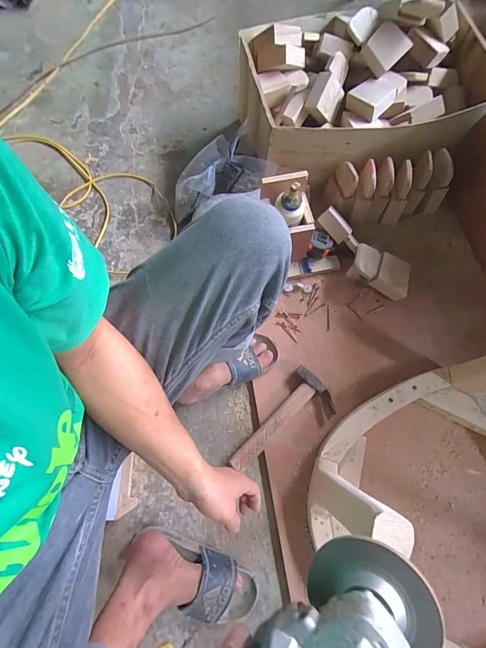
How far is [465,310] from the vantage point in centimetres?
82.9

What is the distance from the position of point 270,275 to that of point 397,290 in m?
0.528

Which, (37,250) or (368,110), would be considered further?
(368,110)

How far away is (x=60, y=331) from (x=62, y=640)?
33.2 centimetres

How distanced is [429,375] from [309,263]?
1.199ft

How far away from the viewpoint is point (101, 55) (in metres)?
1.111

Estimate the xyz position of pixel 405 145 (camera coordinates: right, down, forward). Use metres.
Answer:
(0.370, -0.408, 0.754)

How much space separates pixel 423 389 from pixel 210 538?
1.751 feet

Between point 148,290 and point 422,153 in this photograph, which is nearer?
point 148,290

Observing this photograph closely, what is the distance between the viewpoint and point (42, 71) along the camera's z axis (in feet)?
3.559

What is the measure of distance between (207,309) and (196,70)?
3.694ft

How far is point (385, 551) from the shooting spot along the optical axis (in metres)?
0.238

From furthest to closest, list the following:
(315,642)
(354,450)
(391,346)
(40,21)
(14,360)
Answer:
(40,21), (391,346), (354,450), (14,360), (315,642)

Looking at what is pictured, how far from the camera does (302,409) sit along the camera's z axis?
72.8cm

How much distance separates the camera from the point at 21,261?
0.694 feet

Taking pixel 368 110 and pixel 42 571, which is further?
pixel 368 110

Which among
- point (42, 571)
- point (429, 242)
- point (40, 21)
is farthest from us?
point (40, 21)

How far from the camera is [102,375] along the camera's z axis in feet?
1.216

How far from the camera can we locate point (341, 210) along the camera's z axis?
0.841m

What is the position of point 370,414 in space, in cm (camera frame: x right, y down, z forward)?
(26.4, 18.7, 68.4)

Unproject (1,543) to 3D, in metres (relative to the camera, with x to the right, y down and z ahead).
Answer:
(-0.206, 0.187, 0.281)

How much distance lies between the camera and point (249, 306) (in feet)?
1.242

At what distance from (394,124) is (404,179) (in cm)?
12.1
